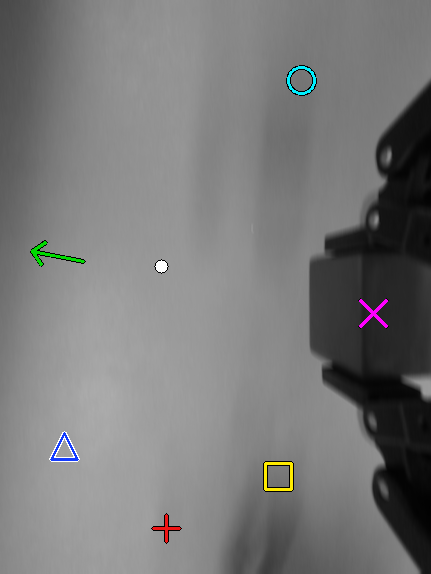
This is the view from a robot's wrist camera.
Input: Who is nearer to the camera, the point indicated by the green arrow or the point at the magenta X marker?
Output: The point at the magenta X marker
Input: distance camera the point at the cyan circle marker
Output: Approx. 17.3 in
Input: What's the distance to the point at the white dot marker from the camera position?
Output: Approx. 16.3 in
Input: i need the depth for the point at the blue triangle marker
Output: Approx. 15.9 in
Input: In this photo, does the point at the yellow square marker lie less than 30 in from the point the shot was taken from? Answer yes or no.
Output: Yes
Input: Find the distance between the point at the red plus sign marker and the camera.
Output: Approx. 17.2 in
